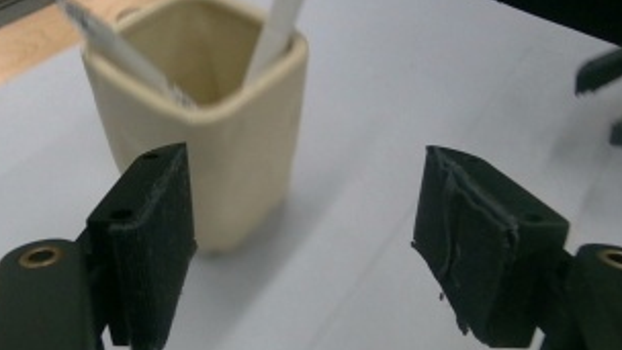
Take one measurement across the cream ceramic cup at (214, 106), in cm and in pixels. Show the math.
Physical size ≈ 11.8 cm
Endpoints: (124, 18), (290, 180)
Apparent size = √((290 − 124)² + (180 − 18)²) = 232 px
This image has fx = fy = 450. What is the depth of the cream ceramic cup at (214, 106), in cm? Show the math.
Distance = focal length × physical size ÷ apparent size = 450 × 11.8 ÷ 232 = 22.9 cm
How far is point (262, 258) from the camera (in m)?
0.259
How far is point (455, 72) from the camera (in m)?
0.378
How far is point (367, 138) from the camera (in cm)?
32.3
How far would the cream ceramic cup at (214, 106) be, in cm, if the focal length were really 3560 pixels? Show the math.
Distance = focal length × physical size ÷ apparent size = 3560 × 11.8 ÷ 232 = 181.1 cm
